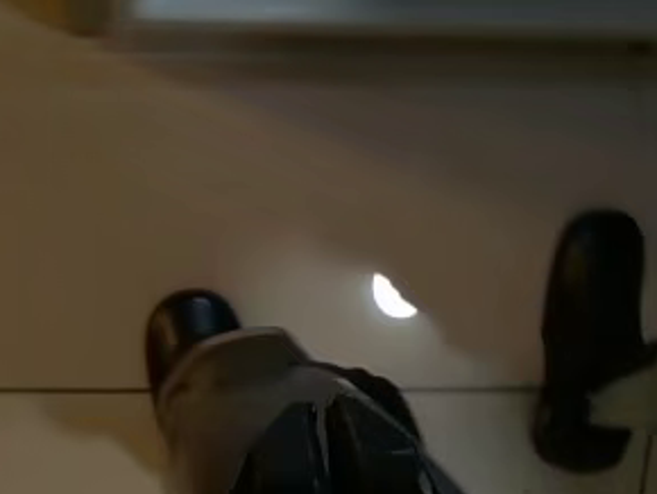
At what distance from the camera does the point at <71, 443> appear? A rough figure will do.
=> approximately 23 inches
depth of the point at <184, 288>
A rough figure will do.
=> approximately 24 inches
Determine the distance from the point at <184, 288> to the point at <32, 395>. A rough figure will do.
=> approximately 5 inches
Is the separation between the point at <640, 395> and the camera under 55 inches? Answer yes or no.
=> yes
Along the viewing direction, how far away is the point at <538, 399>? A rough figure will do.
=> approximately 27 inches
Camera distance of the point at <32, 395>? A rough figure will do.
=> approximately 23 inches
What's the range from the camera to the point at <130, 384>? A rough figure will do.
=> approximately 24 inches
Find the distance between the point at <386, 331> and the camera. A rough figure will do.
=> approximately 26 inches
